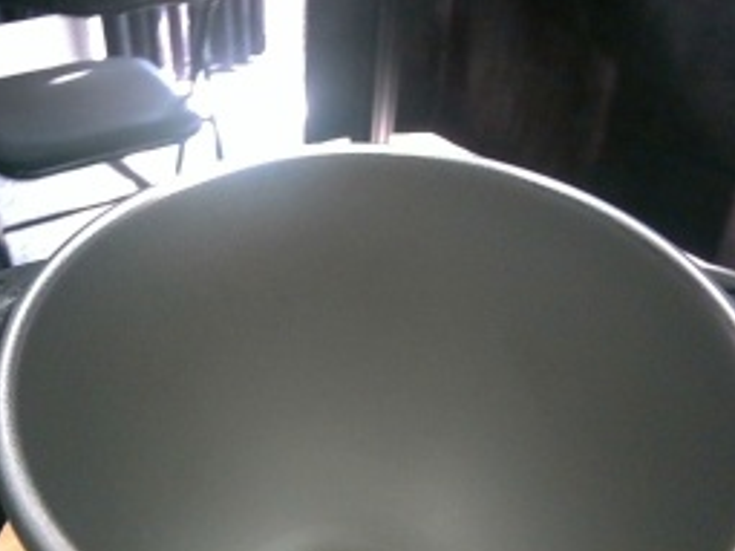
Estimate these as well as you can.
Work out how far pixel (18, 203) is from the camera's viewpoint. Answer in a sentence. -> The depth of pixel (18, 203) is 62.2 inches.
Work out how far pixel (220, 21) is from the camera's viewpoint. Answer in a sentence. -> The depth of pixel (220, 21) is 88.1 inches.
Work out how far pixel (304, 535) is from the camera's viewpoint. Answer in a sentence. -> The depth of pixel (304, 535) is 4.8 inches.
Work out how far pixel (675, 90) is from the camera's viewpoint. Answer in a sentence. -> The depth of pixel (675, 90) is 48.0 inches.
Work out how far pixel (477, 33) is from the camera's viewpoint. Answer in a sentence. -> The depth of pixel (477, 33) is 57.5 inches.
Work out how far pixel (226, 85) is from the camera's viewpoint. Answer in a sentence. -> The depth of pixel (226, 85) is 90.6 inches.
